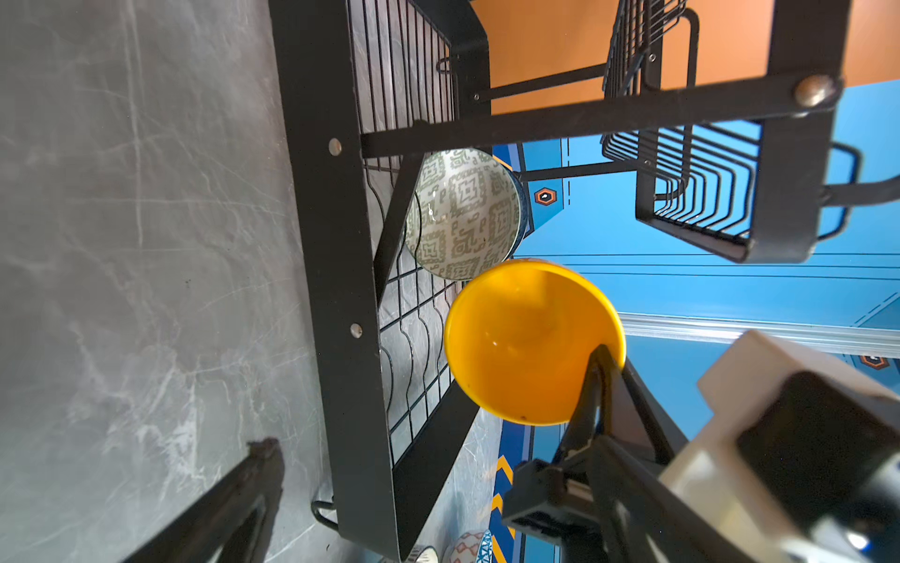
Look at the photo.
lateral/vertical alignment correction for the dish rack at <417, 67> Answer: Left by 0.018 m; up by 0.124 m.
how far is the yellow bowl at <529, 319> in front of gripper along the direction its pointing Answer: 0.135 m.
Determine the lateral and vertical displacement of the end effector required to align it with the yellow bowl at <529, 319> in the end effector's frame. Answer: Right by 0.071 m; down by 0.045 m.
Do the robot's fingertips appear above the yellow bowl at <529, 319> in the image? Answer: No.
